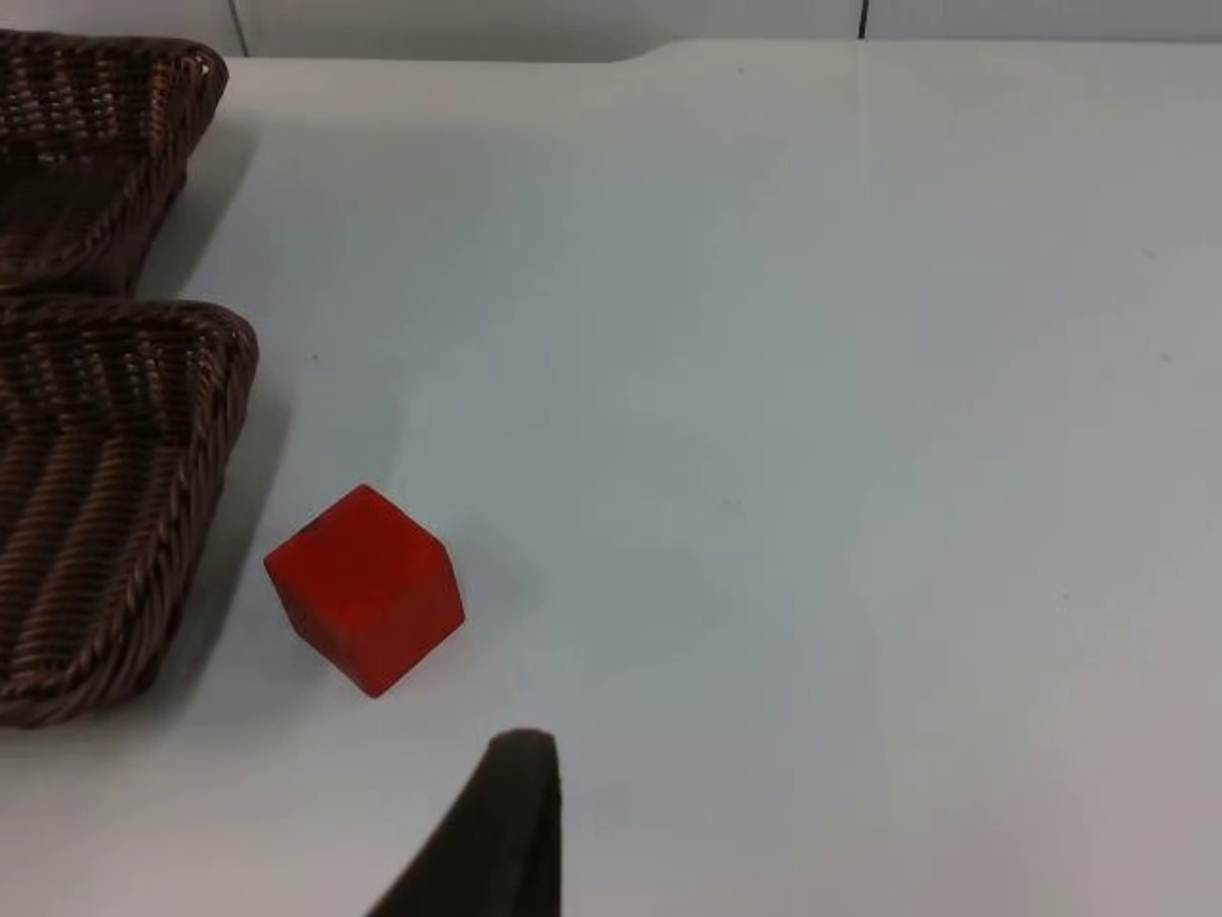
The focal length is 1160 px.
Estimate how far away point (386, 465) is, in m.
0.51
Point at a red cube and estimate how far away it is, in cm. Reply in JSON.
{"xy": [367, 587], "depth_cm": 41.1}
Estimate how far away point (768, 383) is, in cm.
53.7
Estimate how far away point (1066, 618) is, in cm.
44.8
